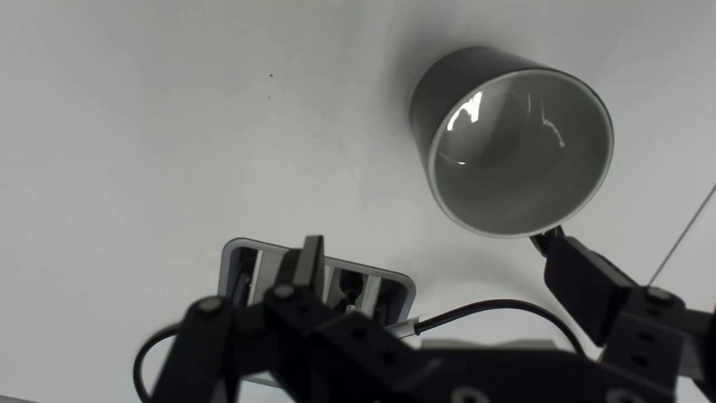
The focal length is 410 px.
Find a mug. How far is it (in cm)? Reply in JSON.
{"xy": [514, 150], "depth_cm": 25.6}
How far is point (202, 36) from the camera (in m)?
0.261
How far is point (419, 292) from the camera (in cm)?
33.4
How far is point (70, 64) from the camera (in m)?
0.273
